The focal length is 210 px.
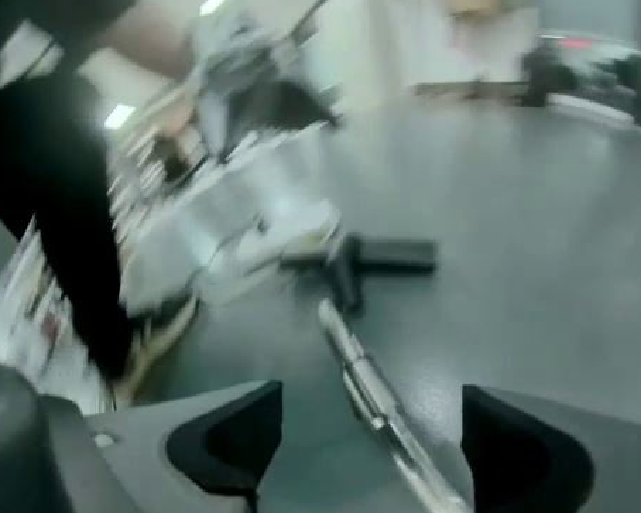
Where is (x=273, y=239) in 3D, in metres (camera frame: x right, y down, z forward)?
(-0.108, -0.039, 0.496)

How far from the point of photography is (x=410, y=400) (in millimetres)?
185

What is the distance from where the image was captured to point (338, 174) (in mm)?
720

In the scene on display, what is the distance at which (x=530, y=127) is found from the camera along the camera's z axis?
581 millimetres

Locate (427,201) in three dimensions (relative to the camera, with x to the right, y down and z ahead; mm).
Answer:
(228, -126, 423)

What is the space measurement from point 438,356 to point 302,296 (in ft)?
0.775

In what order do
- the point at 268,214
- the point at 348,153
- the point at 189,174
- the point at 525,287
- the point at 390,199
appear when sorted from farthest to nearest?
the point at 189,174 > the point at 348,153 > the point at 268,214 > the point at 390,199 > the point at 525,287

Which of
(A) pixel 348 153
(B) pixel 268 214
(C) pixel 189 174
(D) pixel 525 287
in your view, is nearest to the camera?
(D) pixel 525 287

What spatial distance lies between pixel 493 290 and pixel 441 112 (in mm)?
1414

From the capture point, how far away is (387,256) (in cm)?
31.6

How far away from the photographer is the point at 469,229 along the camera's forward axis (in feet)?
1.044

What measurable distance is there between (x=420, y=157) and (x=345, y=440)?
736mm

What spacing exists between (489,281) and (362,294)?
0.191 m

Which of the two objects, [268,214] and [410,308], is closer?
[410,308]

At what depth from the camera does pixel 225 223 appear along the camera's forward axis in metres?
0.793

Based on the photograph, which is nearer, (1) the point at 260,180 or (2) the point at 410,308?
(2) the point at 410,308

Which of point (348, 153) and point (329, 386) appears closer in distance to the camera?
point (329, 386)

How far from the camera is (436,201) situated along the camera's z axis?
1.342 ft

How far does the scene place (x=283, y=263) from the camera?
1.278 feet

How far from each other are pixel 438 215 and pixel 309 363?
0.354m

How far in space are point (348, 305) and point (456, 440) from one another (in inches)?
8.22

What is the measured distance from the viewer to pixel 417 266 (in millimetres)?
295

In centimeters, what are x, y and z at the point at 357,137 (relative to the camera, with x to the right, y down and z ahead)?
(17.9, -64.5, 107.6)
